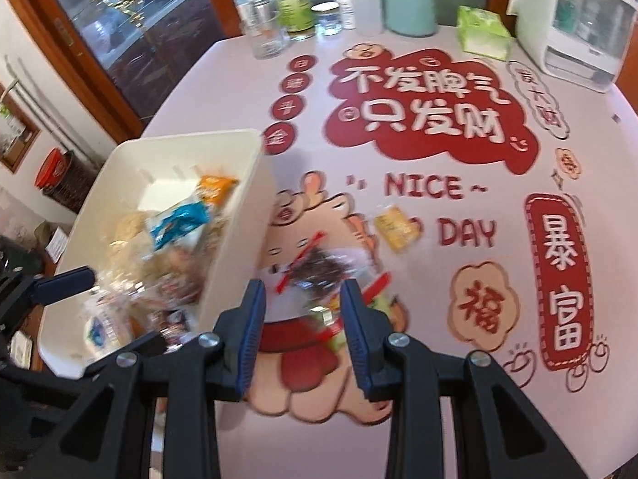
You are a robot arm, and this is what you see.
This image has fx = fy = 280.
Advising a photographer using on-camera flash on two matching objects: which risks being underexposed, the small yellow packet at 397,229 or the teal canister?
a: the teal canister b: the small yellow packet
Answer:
a
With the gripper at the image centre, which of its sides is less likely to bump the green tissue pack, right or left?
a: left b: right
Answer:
a
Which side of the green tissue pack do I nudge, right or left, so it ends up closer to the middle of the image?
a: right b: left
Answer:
a
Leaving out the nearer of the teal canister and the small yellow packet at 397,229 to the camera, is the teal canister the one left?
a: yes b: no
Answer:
a
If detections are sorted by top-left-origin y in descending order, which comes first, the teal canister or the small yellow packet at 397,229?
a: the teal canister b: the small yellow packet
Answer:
b
